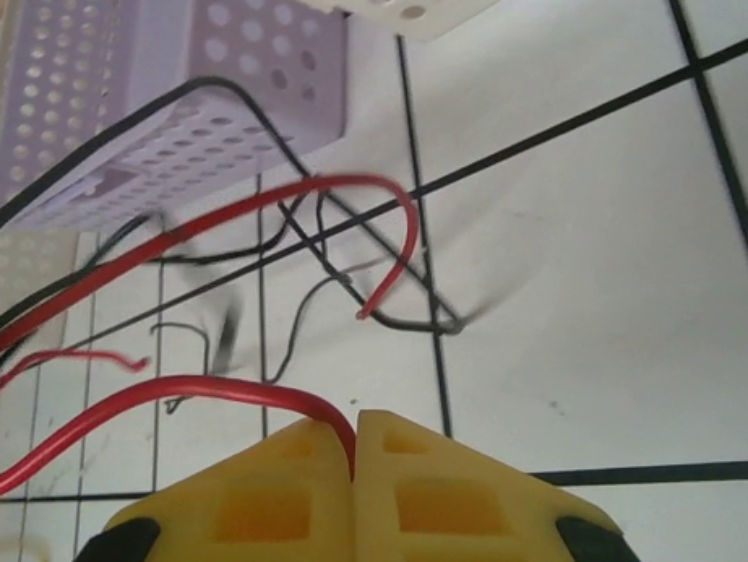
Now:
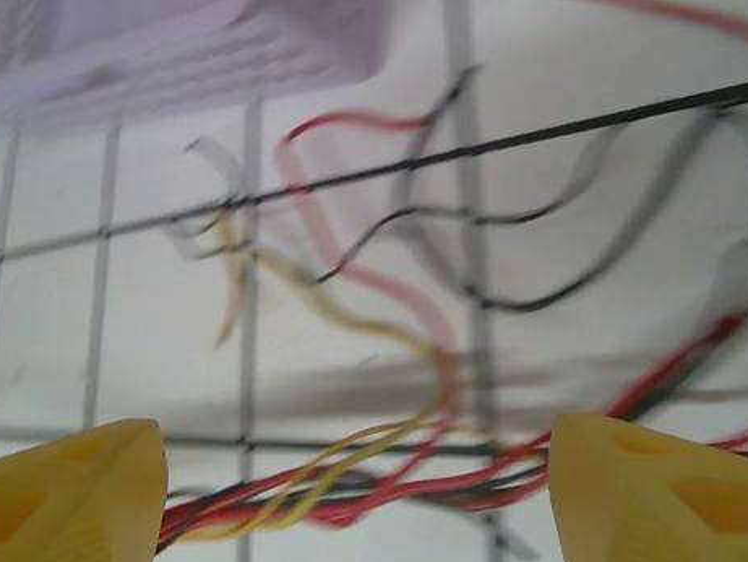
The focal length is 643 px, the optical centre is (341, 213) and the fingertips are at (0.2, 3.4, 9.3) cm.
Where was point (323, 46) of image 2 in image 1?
[277, 119]
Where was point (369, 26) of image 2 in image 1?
[338, 90]
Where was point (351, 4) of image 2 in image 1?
[307, 74]
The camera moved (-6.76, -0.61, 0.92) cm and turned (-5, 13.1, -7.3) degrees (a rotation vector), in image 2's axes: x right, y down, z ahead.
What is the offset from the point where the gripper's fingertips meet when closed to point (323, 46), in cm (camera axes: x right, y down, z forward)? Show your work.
Same point in image 1: (277, 119)
Lens distortion: small
With the camera's turn undone = (277, 119) rotated by (5, -13.1, 7.3) degrees = (137, 37)
Disparity in x = 137 − 323 = -186 px
Pixels from centre = 137 − 341 = -204 px
Depth = (focal length × move right − pixels from centre × move ahead) ÷ disparity = (643 × (-6.76) − (-204) × 0.92) ÷ (-186) = (-4346.68 − (-187.68)) ÷ (-186) = -4159 ÷ (-186) = 22.4 cm
Right of the camera = (x − centre x) × depth ÷ focal length = (323 − 341) × 22.4 ÷ 643 = -0.6 cm
Down from the camera = (y − centre y) × depth ÷ focal length = (46 − 213) × 22.4 ÷ 643 = -5.8 cm
From the fingertips = (right, down, depth) − fingertips = (-0.6, -5.8, 22.4) − (0.2, 3.4, 9.3) = (-0.8, -9.2, 13.1) cm
Is that point where the fingertips would close? no
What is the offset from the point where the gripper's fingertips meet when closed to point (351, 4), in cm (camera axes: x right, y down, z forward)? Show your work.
Same point in image 1: (307, 74)
Lens distortion: small
With the camera's turn undone = (307, 74) rotated by (5, -13.1, 7.3) degrees = (176, -6)
Disparity in x = 176 − 351 = -175 px
Pixels from centre = 176 − 341 = -165 px
Depth = (focal length × move right − pixels from centre × move ahead) ÷ disparity = (643 × (-6.76) − (-165) × 0.92) ÷ (-175) = (-4346.68 − (-151.8)) ÷ (-175) = -4194.88 ÷ (-175) = 24.0 cm
Right of the camera = (x − centre x) × depth ÷ focal length = (351 − 341) × 24.0 ÷ 643 = 0.4 cm
Down from the camera = (y − centre y) × depth ÷ focal length = (4 − 213) × 24.0 ÷ 643 = -7.8 cm
From the fingertips = (right, down, depth) − fingertips = (0.4, -7.8, 24.0) − (0.2, 3.4, 9.3) = (0.2, -11.2, 14.7) cm
Is that point where the fingertips would close? no
